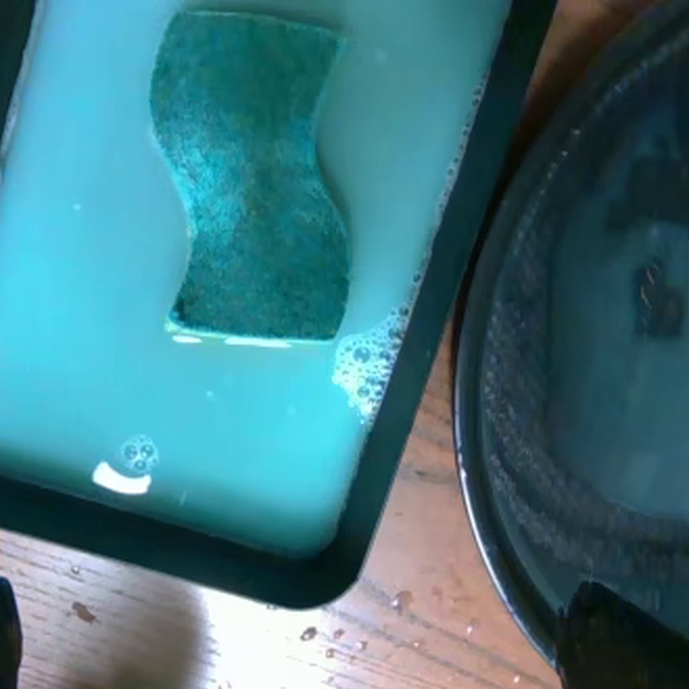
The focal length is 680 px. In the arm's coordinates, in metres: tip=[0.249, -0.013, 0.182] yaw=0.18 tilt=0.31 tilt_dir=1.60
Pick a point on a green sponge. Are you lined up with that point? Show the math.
Green sponge: pixel (241, 63)
Going straight down, the gripper lands at: (267, 391)
Offset right in the image ≈ -0.011 m
Offset up in the image ≈ 0.121 m
Image right, in the arm's axes = (cos(yaw), sin(yaw)) = (cos(0.18), sin(0.18)) = (0.984, 0.179)
Image up, in the arm's axes = (-sin(yaw), cos(yaw)) = (-0.179, 0.984)
Move = offset right × image right + offset up × image up = -0.011 × (0.984, 0.179) + 0.121 × (-0.179, 0.984) = (-0.032, 0.117) m
Goal = tip + move = (0.249, -0.013) + (-0.032, 0.117) = (0.217, 0.104) m
Length of the move = √((-0.032)² + 0.117²) = 0.121 m
Lined up (within 0.02 m)? 0.121 ≥ 0.02, so no
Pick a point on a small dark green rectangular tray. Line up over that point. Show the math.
Small dark green rectangular tray: pixel (297, 583)
Going straight down, the gripper lands at: (267, 391)
Offset right in the image ≈ 0.012 m
Offset up in the image ≈ -0.077 m
Image right, in the arm's axes = (cos(yaw), sin(yaw)) = (cos(0.18), sin(0.18)) = (0.984, 0.179)
Image up, in the arm's axes = (-sin(yaw), cos(yaw)) = (-0.179, 0.984)
Move = offset right × image right + offset up × image up = 0.012 × (0.984, 0.179) + (-0.077) × (-0.179, 0.984) = (0.026, -0.074) m
Goal = tip + move = (0.249, -0.013) + (0.026, -0.074) = (0.275, -0.087) m
Length of the move = √(0.026² + (-0.074)²) = 0.078 m
Lined up before the move (within 0.02 m)? 0.078 ≥ 0.02, so no
